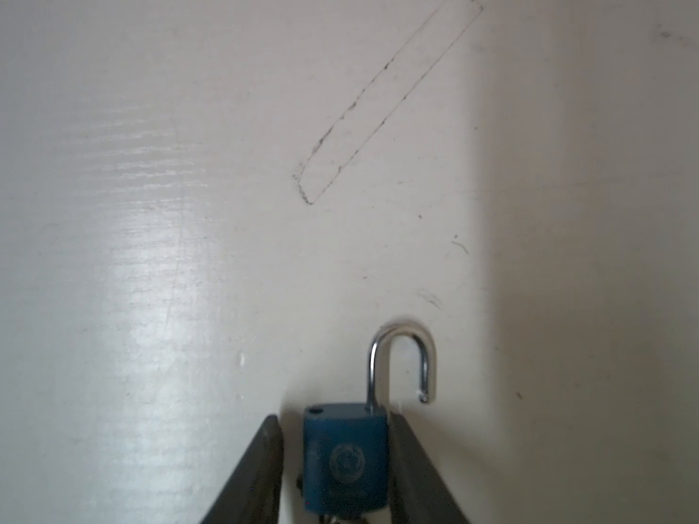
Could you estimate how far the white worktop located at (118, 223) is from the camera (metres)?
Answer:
Approximately 0.099 m
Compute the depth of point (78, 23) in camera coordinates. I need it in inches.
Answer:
Approximately 4.0 in
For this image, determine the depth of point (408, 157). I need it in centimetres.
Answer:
Approximately 10.6 cm
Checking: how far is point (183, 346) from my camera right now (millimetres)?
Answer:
Approximately 99 mm
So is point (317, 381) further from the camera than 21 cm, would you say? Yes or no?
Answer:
No
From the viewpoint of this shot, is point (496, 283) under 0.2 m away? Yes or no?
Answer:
Yes
